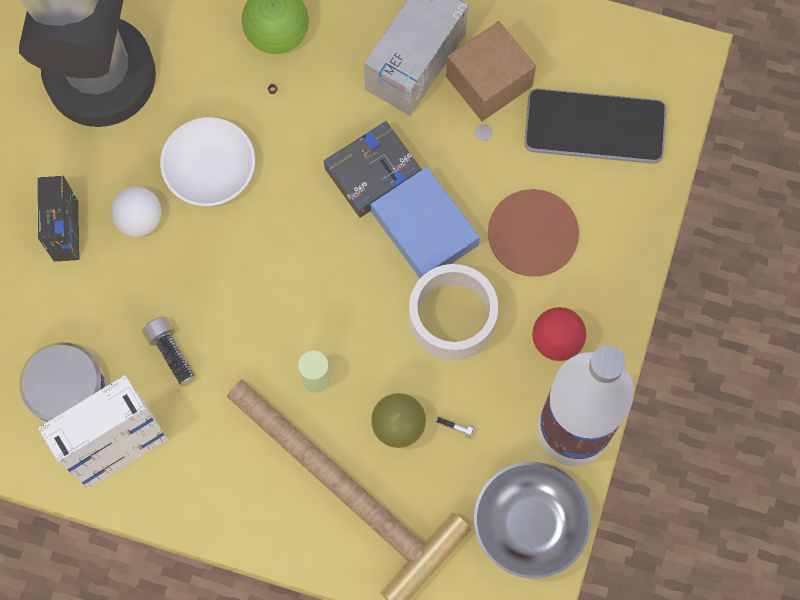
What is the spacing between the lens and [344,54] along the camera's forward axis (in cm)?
183.2

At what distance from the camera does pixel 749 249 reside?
2.708m

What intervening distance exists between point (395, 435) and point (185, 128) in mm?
416

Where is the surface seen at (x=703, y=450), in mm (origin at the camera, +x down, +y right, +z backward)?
(241, 487, -2616)

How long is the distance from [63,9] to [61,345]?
35.0cm

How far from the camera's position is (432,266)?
173.2 cm

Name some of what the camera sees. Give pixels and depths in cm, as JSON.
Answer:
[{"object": "ball", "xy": [136, 211], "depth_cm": 172.6}]

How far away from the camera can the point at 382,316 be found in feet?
5.736

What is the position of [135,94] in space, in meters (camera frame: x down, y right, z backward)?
(-0.224, -0.289, -1.781)

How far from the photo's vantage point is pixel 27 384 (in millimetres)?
1692

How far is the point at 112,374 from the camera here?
5.679 feet

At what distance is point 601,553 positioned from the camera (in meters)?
2.571

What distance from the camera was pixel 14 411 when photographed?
172.0 cm

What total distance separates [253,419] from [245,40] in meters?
0.439

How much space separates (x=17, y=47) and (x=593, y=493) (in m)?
0.808
